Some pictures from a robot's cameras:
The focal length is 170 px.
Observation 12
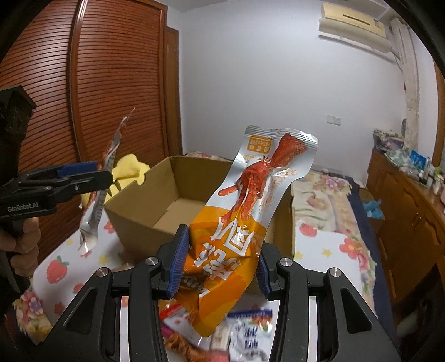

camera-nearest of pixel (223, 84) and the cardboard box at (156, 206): cardboard box at (156, 206)
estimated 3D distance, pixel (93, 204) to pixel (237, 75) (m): 2.1
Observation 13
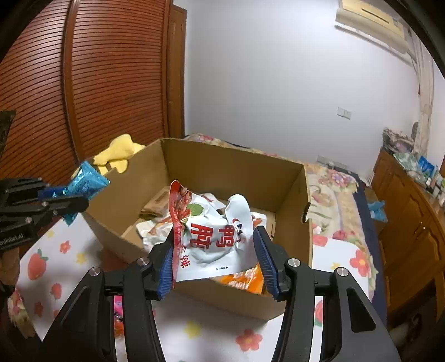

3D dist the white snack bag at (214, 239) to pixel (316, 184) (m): 1.1
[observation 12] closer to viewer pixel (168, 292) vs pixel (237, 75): pixel (168, 292)
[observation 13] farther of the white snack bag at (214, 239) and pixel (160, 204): pixel (160, 204)
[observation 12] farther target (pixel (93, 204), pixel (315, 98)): pixel (315, 98)
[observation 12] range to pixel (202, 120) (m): 2.2
